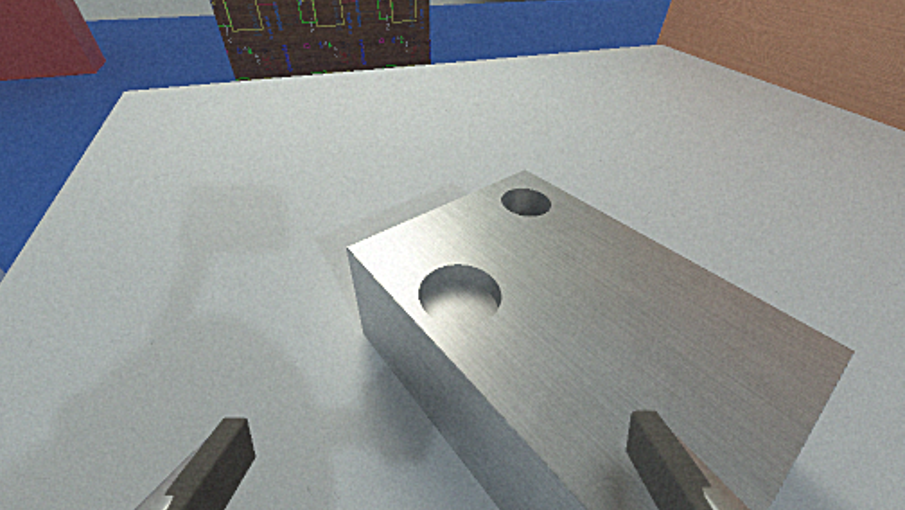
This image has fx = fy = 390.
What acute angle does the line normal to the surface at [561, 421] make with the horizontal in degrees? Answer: 90
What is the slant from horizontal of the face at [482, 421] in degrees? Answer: 90
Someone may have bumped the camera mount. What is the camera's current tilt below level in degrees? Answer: 42
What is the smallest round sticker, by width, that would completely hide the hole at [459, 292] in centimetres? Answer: 3.6
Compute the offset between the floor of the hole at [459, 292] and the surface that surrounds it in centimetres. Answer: 1.1
